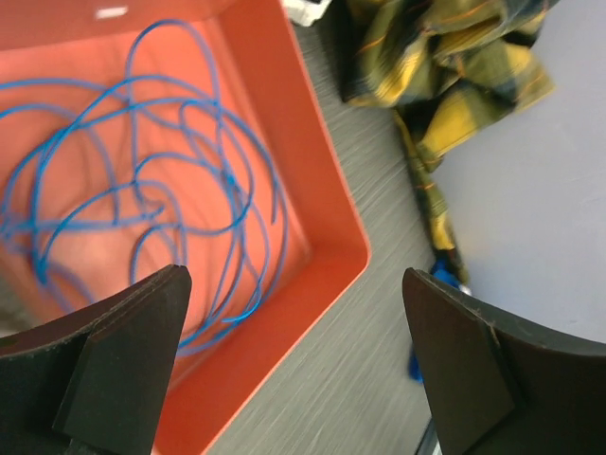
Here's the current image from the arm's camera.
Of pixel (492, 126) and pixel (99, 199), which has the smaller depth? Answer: pixel (99, 199)
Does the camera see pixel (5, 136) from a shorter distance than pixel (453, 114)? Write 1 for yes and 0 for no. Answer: 1
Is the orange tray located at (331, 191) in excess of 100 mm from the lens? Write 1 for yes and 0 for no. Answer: 1
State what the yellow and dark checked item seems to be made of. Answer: Fabric
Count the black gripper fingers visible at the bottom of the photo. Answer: Two
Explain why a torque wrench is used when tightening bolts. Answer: It lets you tighten a bolt to a set torque, so it is neither too loose nor overtightened.
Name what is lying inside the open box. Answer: A tangled blue cord
